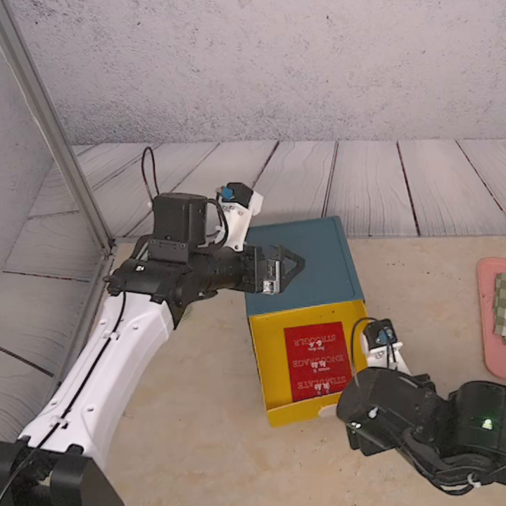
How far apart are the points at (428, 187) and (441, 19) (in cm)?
36.1
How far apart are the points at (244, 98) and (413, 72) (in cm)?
31.9
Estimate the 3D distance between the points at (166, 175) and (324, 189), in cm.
34.1
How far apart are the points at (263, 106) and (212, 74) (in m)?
0.109
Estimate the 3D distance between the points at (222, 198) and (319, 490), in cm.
49.7
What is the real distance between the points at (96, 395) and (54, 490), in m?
0.084
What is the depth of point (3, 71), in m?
0.916
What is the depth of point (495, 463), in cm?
44.7
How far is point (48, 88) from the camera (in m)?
0.986
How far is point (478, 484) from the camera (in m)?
0.445
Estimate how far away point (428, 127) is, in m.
1.060
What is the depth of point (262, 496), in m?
0.864
